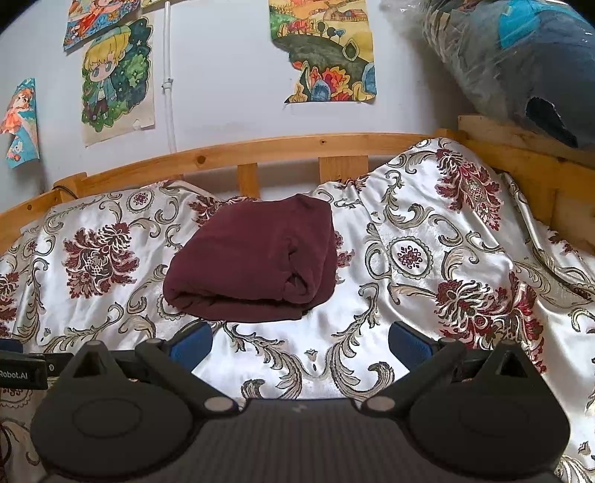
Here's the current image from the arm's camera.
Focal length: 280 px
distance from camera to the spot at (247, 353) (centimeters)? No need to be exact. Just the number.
30
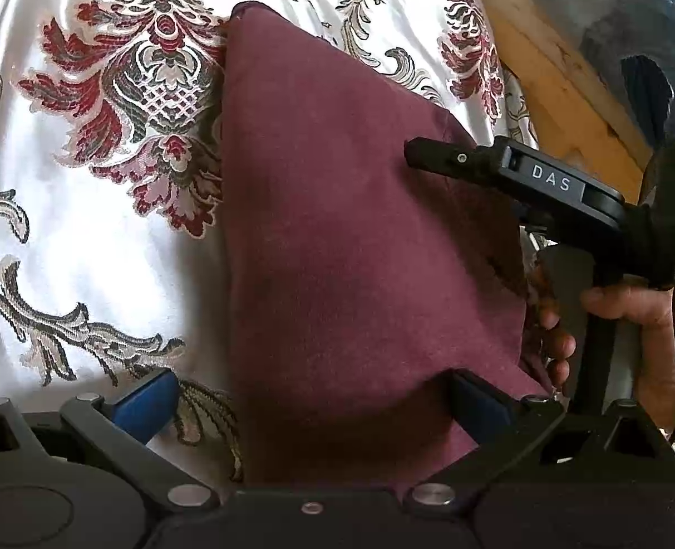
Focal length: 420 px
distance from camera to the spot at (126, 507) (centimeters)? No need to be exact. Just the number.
5
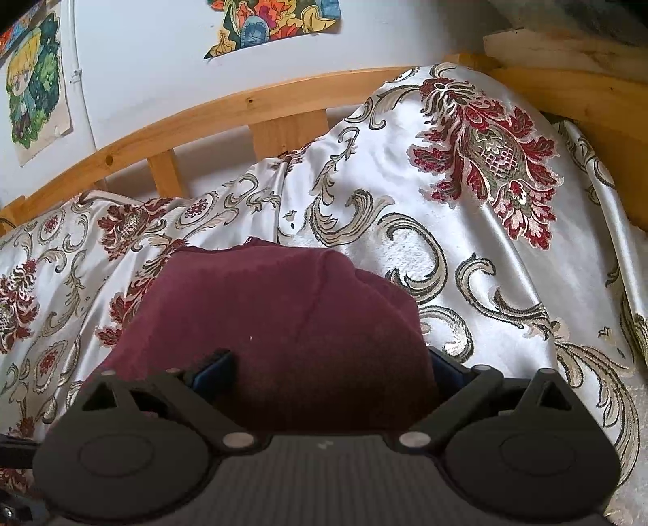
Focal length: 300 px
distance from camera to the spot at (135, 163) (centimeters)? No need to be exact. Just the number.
43
